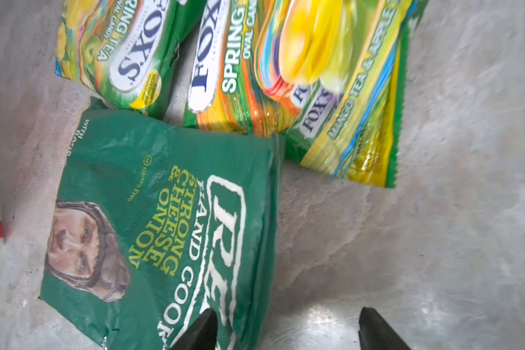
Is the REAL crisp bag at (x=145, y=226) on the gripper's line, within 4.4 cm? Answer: nope
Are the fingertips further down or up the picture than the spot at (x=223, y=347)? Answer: up
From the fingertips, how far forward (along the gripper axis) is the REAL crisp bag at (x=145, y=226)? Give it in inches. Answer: 2.6
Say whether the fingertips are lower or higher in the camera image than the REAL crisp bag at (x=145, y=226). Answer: lower
